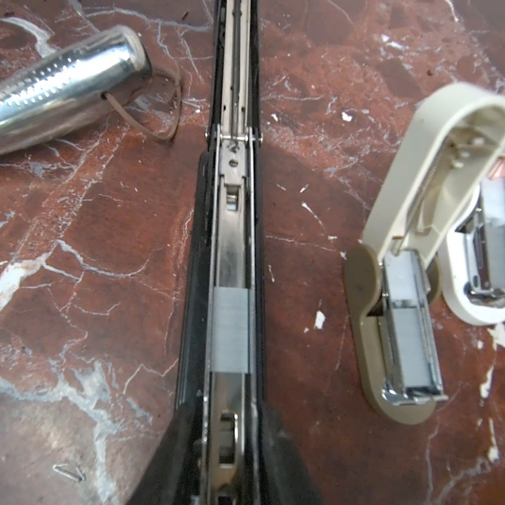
If you nudge a selection box from the beige small stapler to the bent loose staple on this image using arrow keys, do you press left or right?
Left

Suppose the bent loose staple stays put and the beige small stapler gets nudged away from it. Seen from the camera, does the beige small stapler slide right or left?
Right

